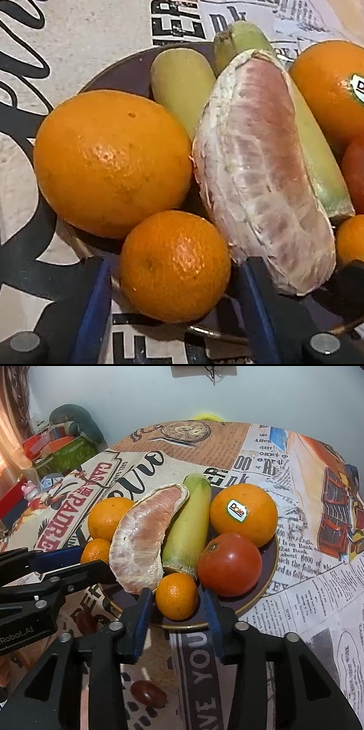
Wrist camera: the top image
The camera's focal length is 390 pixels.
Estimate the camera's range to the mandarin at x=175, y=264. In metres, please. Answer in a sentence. The z-distance from the camera to the mandarin at x=175, y=264 is 0.118 meters.
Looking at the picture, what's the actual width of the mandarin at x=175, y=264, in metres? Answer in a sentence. Side to side, the width of the mandarin at x=175, y=264 is about 0.037 meters.
